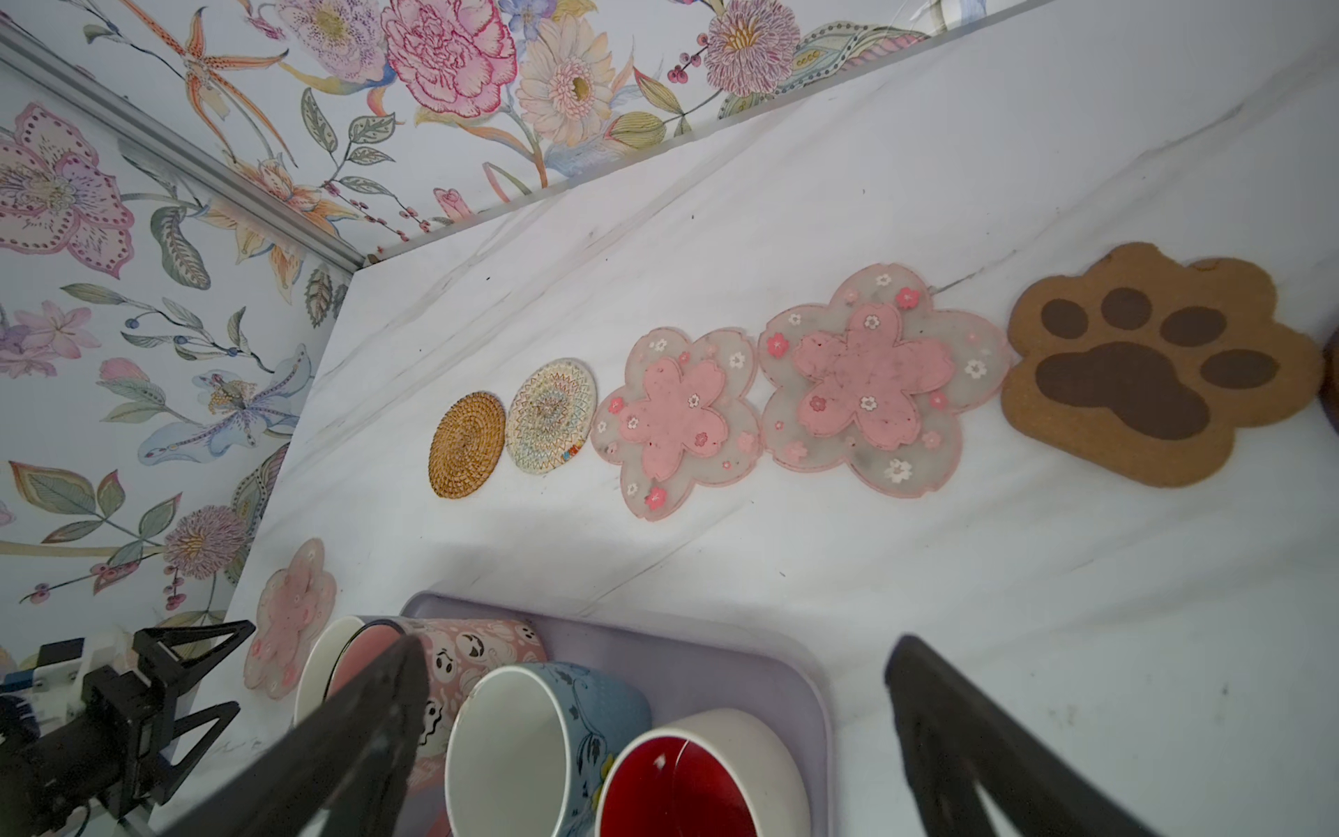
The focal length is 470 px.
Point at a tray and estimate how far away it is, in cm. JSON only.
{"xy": [690, 678], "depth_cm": 29.6}
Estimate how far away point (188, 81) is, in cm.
55.7
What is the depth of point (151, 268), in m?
0.62
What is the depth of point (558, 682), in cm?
23.5
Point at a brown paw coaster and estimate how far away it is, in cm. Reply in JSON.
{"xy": [1160, 356], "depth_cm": 24.1}
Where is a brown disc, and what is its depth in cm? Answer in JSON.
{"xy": [471, 431], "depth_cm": 49.3}
